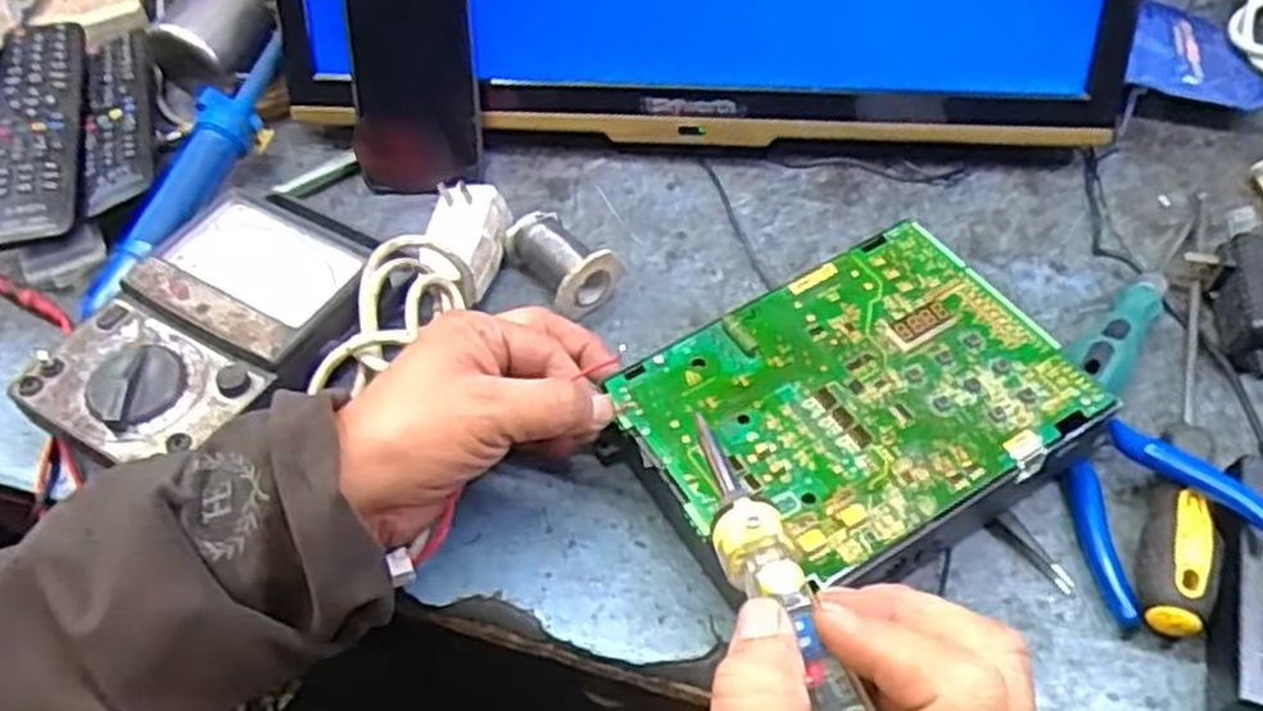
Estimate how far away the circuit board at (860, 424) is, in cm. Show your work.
Opposite edges: (676, 526), (1044, 329)
Physical size: about 19.9 cm
Size in the image = sqrt((1044 - 676)^2 + (526 - 329)^2) = 417 px
Focal length: about 960 px
Depth = focal length * physical size / size in the image = 960 * 19.9 / 417 = 45.8 cm
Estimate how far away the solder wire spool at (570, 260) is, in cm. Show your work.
Opposite edges: (520, 218), (604, 302)
Physical size: about 7.0 cm
Size in the image = sqrt((604 - 520)^2 + (302 - 218)^2) = 119 px
Depth = focal length * physical size / size in the image = 960 * 7.0 / 119 = 56.5 cm
